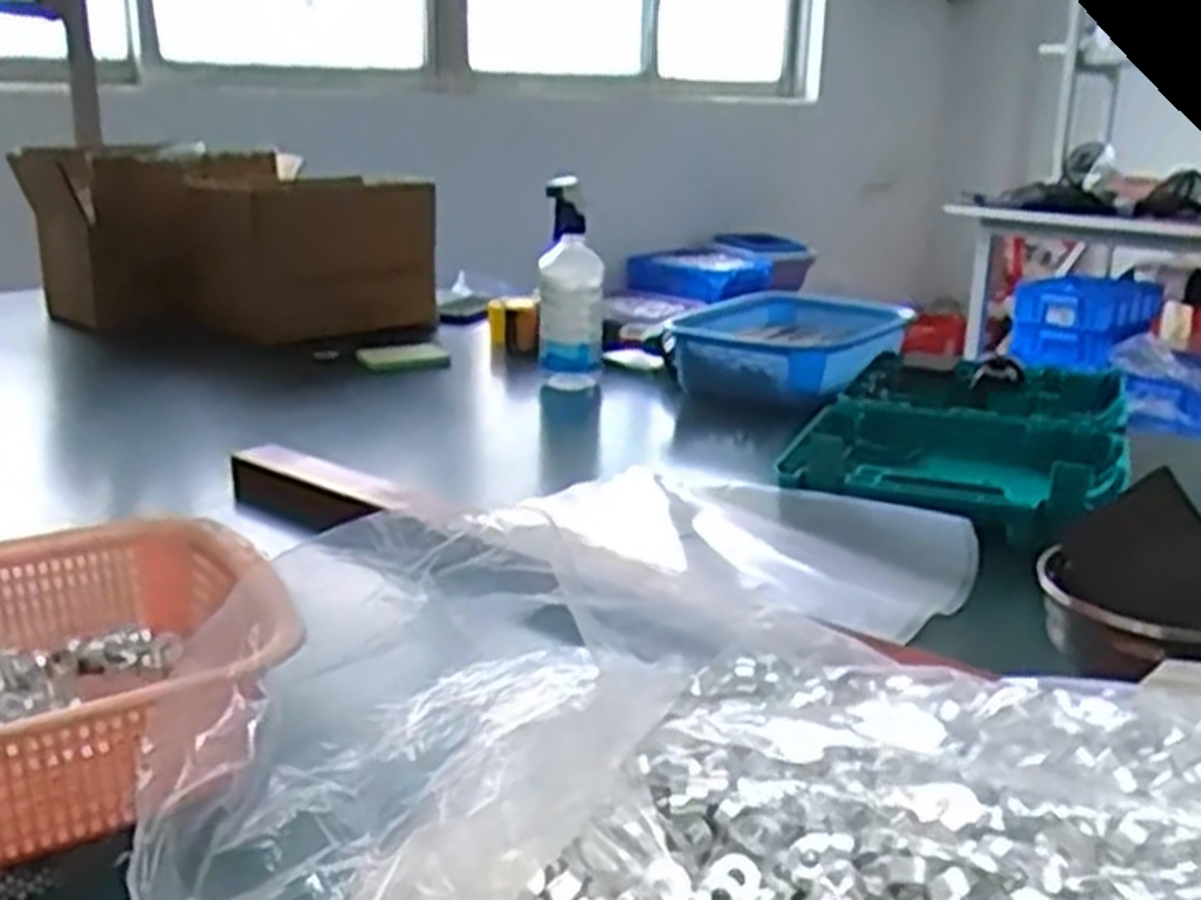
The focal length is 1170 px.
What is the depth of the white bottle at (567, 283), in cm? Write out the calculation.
Endpoints: (571, 175), (571, 392)
Actual size: about 22.9 cm
Size in the image = 392 - 175 = 217 px
Depth = focal length * actual size / size in the image = 1170 * 22.9 / 217 = 123.5 cm
